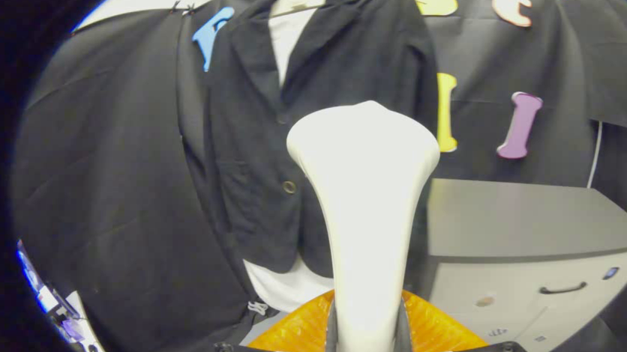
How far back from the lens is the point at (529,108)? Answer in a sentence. In camera coordinates, the point at (529,108) has a depth of 0.528 m.
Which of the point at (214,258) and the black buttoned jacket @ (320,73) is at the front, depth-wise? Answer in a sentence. For the point at (214,258) versus the black buttoned jacket @ (320,73), closer to the camera is the black buttoned jacket @ (320,73).
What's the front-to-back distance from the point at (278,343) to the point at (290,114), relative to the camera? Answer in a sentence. The point at (290,114) is farther from the camera than the point at (278,343) by 0.223 m.
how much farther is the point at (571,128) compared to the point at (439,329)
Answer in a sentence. Depth-wise, the point at (571,128) exceeds the point at (439,329) by 0.395 m.
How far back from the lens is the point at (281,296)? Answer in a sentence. The distance from the camera to the point at (281,296) is 0.420 m.
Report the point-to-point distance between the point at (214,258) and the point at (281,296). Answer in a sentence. The point at (281,296) lies at a distance from the point at (214,258) of about 0.815 m.
